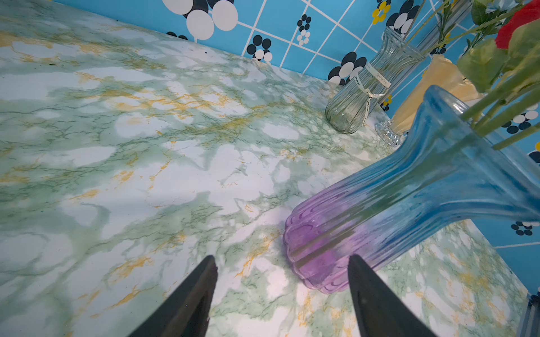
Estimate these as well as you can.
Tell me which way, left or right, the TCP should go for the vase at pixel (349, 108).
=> Right.
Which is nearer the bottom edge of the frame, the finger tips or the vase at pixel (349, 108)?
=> The finger tips.
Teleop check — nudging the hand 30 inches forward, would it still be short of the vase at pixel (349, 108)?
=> No.
